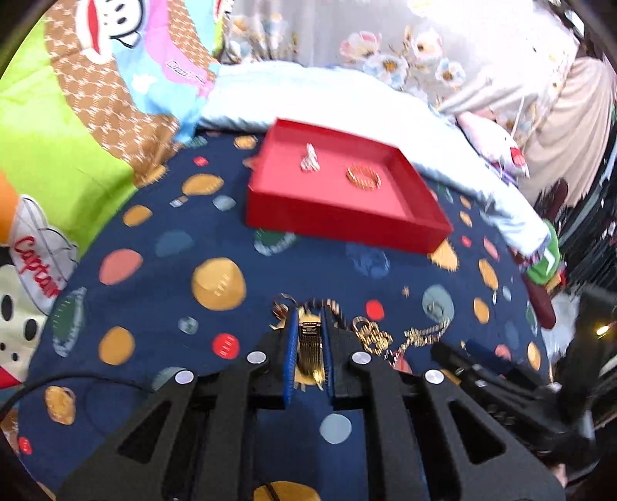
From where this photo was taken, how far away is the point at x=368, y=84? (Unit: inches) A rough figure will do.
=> About 35 in.
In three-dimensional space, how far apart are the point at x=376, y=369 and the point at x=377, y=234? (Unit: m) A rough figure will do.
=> About 0.20 m.
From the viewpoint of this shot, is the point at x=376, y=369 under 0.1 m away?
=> Yes.
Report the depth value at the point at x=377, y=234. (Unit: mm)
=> About 255 mm.
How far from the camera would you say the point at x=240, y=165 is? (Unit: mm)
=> About 327 mm.
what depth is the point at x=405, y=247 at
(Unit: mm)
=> About 273 mm.
